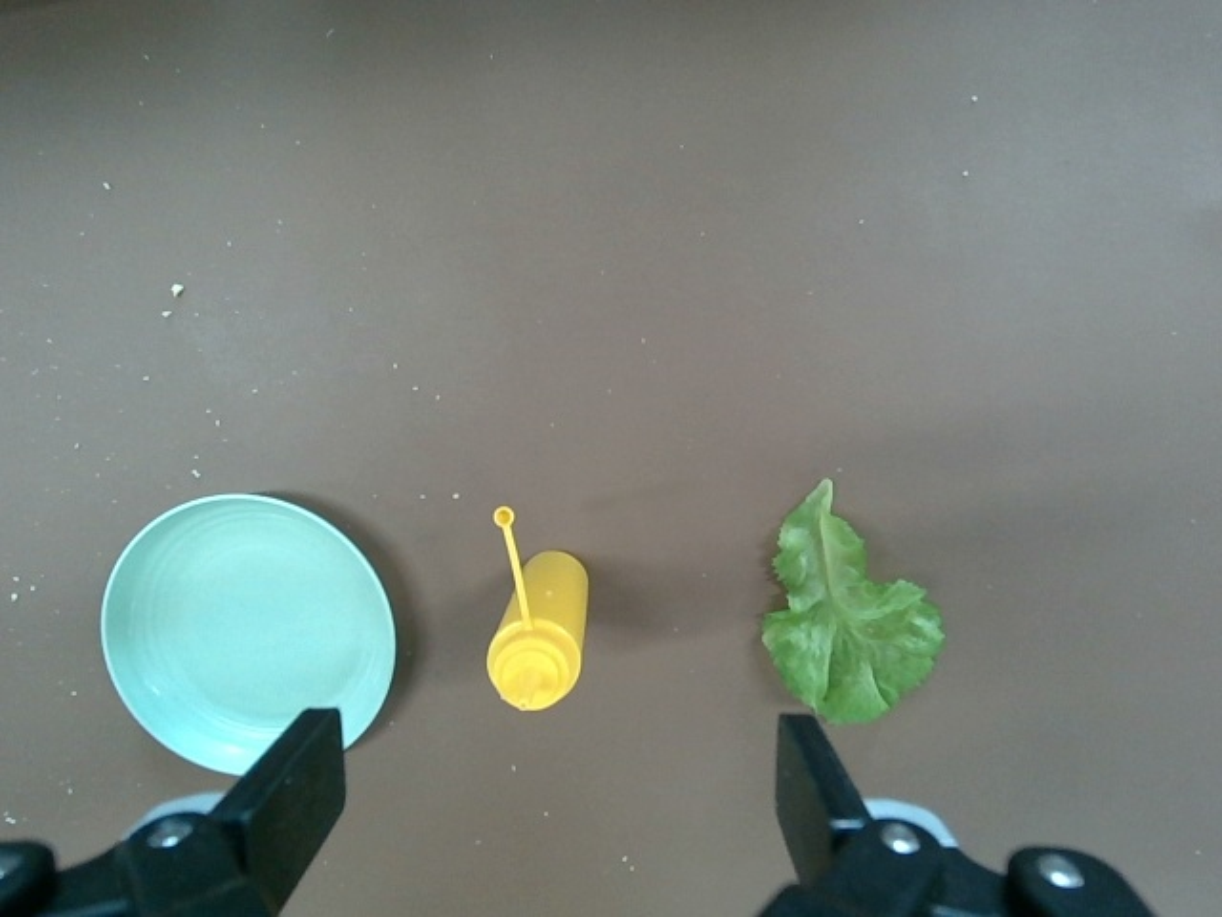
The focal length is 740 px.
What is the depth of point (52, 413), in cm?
49.6
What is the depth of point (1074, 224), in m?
0.47
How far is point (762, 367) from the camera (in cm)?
48.9
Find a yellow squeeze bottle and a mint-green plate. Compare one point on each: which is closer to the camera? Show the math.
Yellow squeeze bottle: pixel (541, 635), depth ≈ 36.5 cm
Mint-green plate: pixel (249, 619), depth ≈ 51.0 cm
Compare the depths: 36.5 < 51.0
Answer: yellow squeeze bottle
